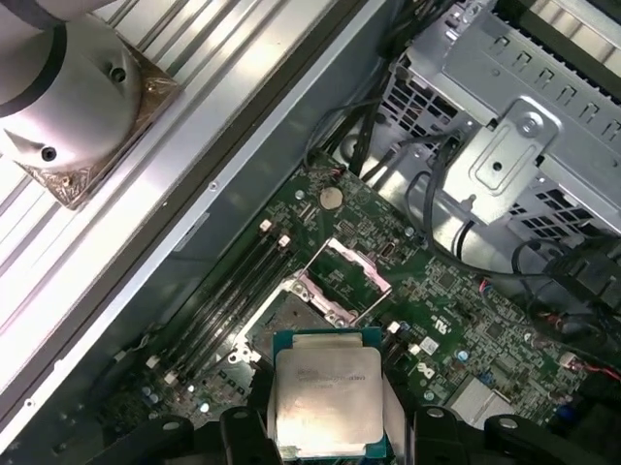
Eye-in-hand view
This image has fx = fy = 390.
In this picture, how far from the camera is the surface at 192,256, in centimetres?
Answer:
I'd estimate 26.6 cm.
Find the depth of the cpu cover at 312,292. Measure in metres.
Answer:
I'd estimate 0.324 m.
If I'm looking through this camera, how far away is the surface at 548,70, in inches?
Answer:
10.2 in from the camera.
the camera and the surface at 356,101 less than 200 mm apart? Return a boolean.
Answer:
false
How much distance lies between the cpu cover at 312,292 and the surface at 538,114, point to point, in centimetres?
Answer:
Roughly 21.0 cm.
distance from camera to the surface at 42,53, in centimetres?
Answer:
26.0 cm, roughly.
